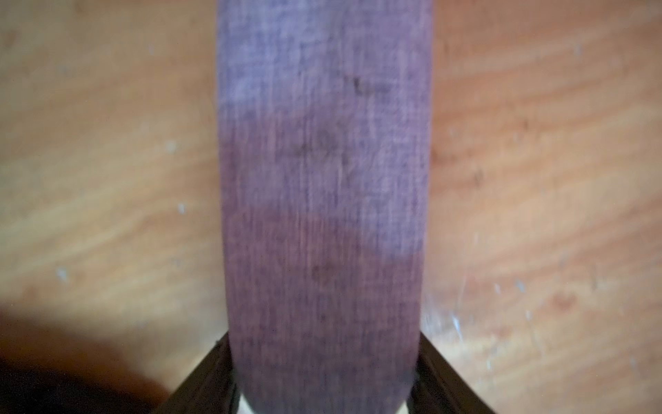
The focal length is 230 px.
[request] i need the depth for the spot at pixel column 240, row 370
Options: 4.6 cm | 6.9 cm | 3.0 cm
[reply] 6.9 cm
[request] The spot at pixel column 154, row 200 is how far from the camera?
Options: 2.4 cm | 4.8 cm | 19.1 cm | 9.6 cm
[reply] 9.6 cm
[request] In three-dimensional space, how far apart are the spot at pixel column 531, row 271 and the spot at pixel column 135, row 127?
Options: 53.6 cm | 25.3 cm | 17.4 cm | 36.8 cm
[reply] 17.4 cm
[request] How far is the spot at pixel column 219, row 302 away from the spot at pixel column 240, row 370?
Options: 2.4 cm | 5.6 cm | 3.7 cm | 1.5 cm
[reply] 3.7 cm
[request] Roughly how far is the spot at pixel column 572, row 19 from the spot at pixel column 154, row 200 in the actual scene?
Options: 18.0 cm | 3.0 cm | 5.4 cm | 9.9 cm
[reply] 18.0 cm
